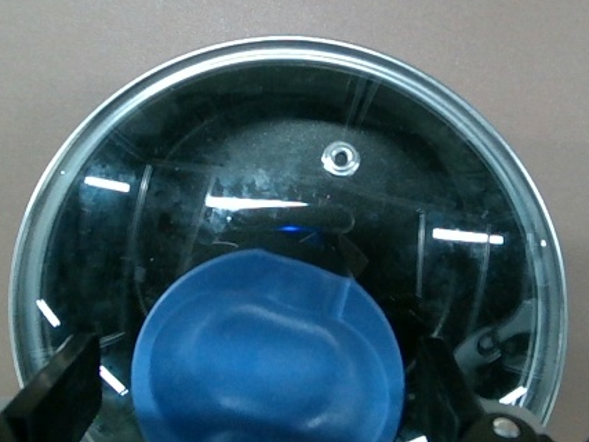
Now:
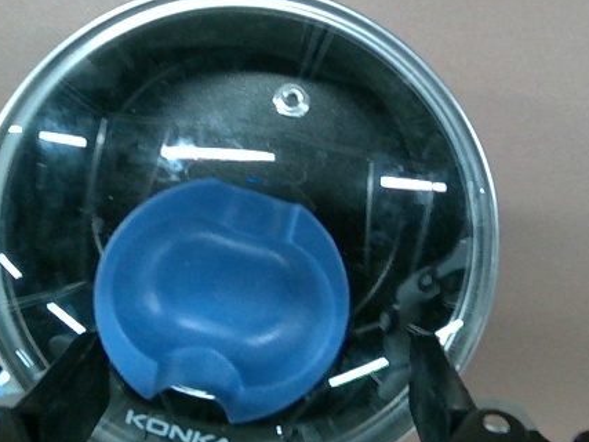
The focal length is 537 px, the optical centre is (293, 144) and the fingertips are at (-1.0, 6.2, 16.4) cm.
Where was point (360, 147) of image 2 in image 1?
[410, 197]
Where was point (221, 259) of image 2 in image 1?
[266, 335]
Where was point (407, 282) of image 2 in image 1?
[464, 344]
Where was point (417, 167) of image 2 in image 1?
[472, 220]
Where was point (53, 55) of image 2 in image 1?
[100, 108]
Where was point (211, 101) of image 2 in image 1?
[256, 149]
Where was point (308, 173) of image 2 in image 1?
[356, 222]
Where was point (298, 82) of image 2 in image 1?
[346, 134]
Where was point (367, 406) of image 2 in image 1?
out of view
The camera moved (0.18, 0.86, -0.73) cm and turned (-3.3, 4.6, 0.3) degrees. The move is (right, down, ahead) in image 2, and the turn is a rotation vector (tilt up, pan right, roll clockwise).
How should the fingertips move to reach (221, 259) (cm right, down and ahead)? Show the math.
In image 1: (266, 335)
Lens distortion: small
Corrected for the turn = (266, 335) rotated by (3.3, -4.6, -0.3) degrees = (224, 302)
Shift in y = 302 − 259 = 43 px
Pixels from centre = 302 − 144 = 158 px
Depth = (focal length × move down − pixels from centre × move ahead) / shift = (537 × 0.86 − 158 × (-0.73)) / 43 = (461.82 − (-115.34)) / 43 = 577.16 / 43 = 13.4 cm
Right of the camera = (x − centre x) × depth / focal length = (221 − 293) × 13.4 / 537 = -1.8 cm
Down from the camera = (y − centre y) × depth / focal length = (259 − 144) × 13.4 / 537 = 2.9 cm
From the fingertips = (right, down, depth) − fingertips = (-1.8, 2.9, 13.4) − (-1.0, 6.2, 16.4) = (-0.8, -3.3, -3.0) cm
If I closed now, would that point be between the fingertips? no
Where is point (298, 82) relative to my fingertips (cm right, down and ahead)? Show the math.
In image 1: (346, 134)
Lens distortion: small
Corrected for the turn = (346, 134) rotated by (3.3, -4.6, -0.3) degrees = (303, 103)
Shift in y = 103 − 82 = 21 px
Pixels from centre = 103 − 144 = -41 px
Depth = (focal length × move down − pixels from centre × move ahead) / shift = (537 × 0.86 − (-41) × (-0.73)) / 21 = (461.82 − 29.93) / 21 = 431.89 / 21 = 20.6 cm
Right of the camera = (x − centre x) × depth / focal length = (298 − 293) × 20.6 / 537 = 0.2 cm
Down from the camera = (y − centre y) × depth / focal length = (82 − 144) × 20.6 / 537 = -2.4 cm
From the fingertips = (right, down, depth) − fingertips = (0.2, -2.4, 20.6) − (-1.0, 6.2, 16.4) = (1.2, -8.6, 4.2) cm
If I closed now, would that point be between the fingertips? no
